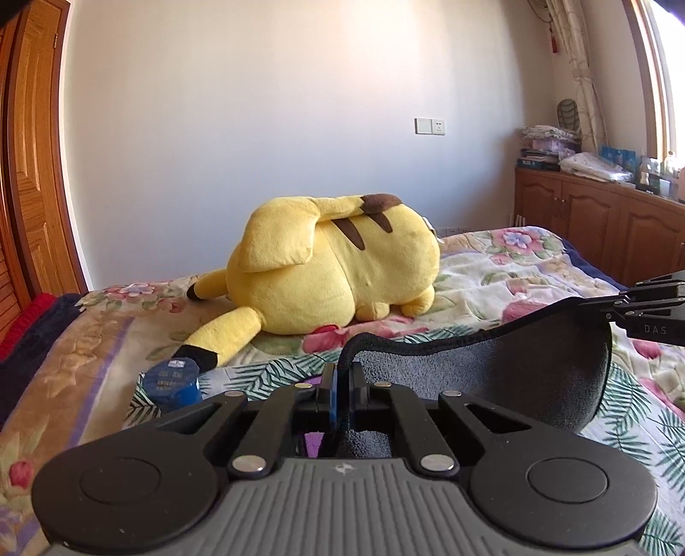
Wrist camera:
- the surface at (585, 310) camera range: 20.5 centimeters
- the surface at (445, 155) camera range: 147.0 centimeters
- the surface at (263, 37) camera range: 105.6 centimeters
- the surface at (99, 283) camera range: 133.3 centimeters
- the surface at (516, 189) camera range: 160.2 centimeters
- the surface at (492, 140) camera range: 147.3 centimeters
